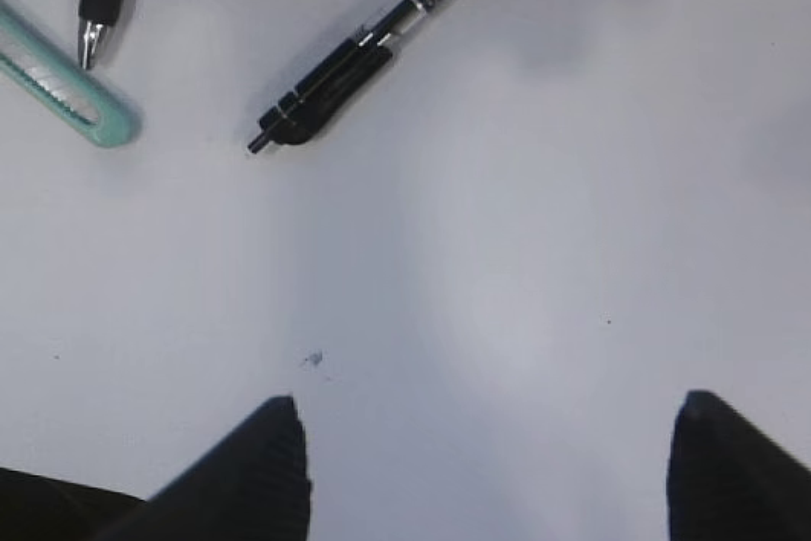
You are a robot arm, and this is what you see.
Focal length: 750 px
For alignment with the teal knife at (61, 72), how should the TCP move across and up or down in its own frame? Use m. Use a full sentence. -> The sideways and vertical offset from the gripper's axis to the teal knife at (61, 72) is 0.136 m left and 0.026 m up.
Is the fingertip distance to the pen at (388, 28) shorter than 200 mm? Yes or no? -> Yes.
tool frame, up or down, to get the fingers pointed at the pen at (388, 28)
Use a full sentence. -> For pointing at the pen at (388, 28), the required vertical shift in the end effector's frame is up.
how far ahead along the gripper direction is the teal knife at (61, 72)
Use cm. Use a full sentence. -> In the gripper's forward direction, the gap from the tips to the teal knife at (61, 72) measures 15.5 cm.
